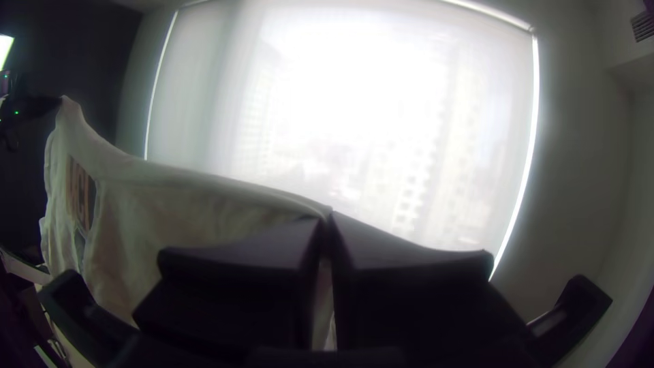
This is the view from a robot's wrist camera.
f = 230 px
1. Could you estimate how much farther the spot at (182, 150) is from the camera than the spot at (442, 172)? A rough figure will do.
26 centimetres
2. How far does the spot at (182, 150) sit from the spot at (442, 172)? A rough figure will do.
115 centimetres
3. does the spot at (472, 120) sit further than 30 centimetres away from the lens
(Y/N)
Y
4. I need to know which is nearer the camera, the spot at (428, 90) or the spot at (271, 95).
The spot at (428, 90)
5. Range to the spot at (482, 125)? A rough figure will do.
70 centimetres
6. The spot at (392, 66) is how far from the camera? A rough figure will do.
76 centimetres
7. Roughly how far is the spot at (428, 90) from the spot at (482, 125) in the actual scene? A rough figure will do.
24 centimetres
